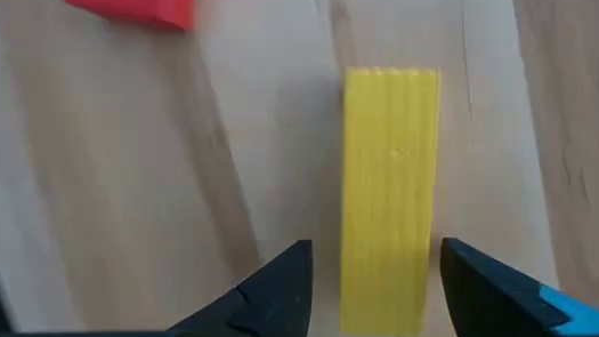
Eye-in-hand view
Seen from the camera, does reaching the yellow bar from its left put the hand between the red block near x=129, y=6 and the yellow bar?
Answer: yes
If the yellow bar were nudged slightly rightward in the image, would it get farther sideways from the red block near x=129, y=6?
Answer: yes
